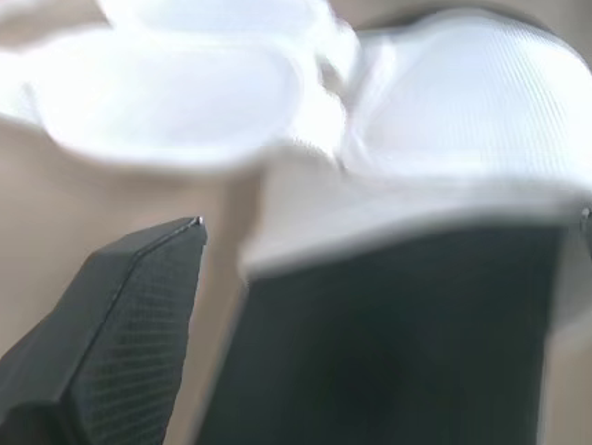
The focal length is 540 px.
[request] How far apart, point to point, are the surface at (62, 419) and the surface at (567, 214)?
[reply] 88 mm
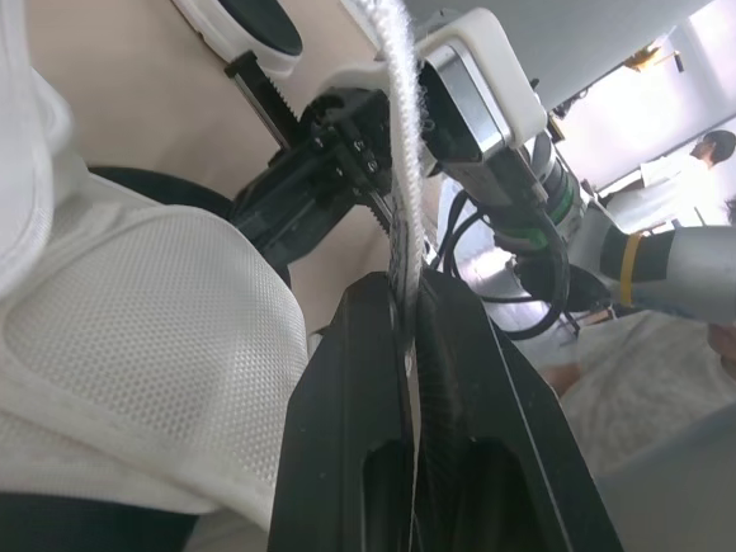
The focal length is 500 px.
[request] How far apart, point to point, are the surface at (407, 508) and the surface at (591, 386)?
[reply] 975 mm
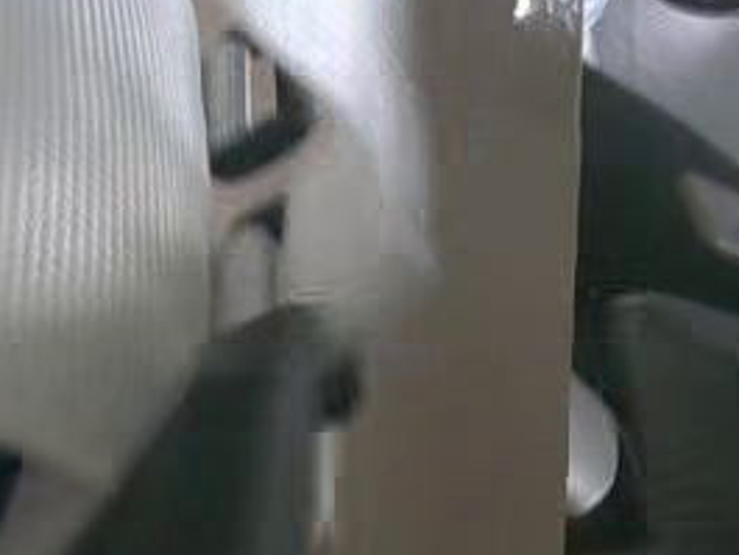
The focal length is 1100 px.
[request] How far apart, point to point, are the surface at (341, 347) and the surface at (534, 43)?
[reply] 240 mm
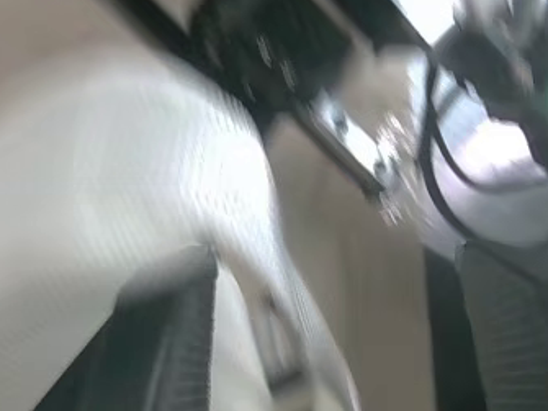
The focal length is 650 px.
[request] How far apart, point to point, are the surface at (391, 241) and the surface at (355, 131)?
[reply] 129 mm
